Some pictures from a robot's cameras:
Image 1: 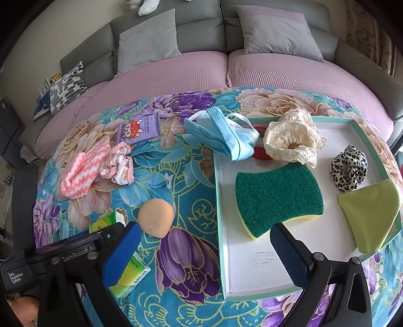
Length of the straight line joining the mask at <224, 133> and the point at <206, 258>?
approx. 14.2 cm
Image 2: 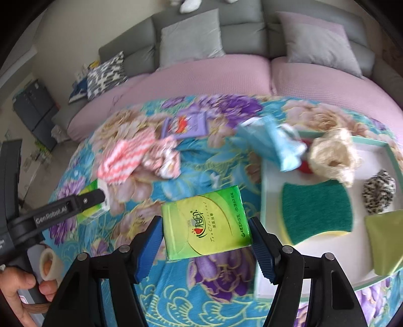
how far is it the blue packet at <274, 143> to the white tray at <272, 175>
approx. 6.2 cm
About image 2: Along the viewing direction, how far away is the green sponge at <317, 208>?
approx. 13.8 cm
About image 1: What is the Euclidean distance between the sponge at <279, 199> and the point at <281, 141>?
approx. 8.2 cm
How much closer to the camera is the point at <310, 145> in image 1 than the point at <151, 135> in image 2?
13.4 cm
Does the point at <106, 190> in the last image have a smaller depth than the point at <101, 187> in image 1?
yes
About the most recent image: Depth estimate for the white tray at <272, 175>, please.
approx. 20.9 cm
